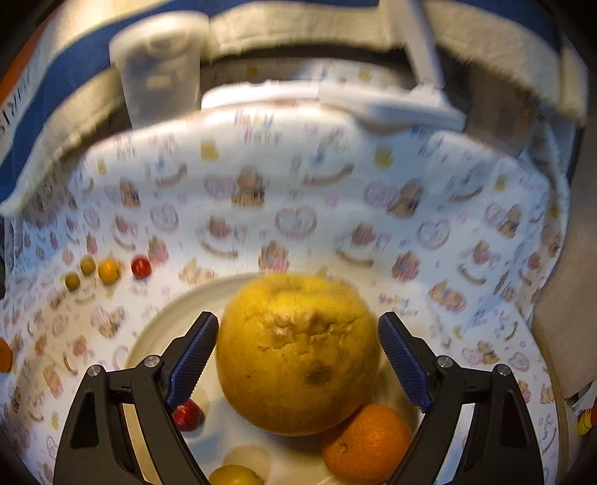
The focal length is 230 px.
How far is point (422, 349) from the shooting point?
73mm

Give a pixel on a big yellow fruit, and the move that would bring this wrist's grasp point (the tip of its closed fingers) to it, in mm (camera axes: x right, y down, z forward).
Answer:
(298, 354), offset (-1, 0, -53)

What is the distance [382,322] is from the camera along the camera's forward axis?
10.1 cm

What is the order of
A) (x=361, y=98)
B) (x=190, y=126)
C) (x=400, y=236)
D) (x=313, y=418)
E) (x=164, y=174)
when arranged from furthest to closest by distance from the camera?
(x=400, y=236), (x=164, y=174), (x=190, y=126), (x=361, y=98), (x=313, y=418)

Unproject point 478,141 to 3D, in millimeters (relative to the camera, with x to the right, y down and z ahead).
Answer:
(165, -101, 143)

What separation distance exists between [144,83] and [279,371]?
236 millimetres

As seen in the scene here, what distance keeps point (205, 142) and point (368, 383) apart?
0.609 ft

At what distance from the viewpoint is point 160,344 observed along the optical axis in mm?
141

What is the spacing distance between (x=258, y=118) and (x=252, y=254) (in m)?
0.124

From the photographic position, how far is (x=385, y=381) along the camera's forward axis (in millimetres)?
127

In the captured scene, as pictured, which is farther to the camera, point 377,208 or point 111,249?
point 111,249

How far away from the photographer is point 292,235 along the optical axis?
20.4 cm

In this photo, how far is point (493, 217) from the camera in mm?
163

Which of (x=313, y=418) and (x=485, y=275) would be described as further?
(x=485, y=275)

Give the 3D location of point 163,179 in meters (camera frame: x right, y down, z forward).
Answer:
(-0.118, -0.063, 0.169)

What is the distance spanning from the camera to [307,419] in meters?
0.074

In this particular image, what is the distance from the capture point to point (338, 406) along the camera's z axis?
77mm

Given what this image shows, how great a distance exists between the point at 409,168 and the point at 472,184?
2.73 inches
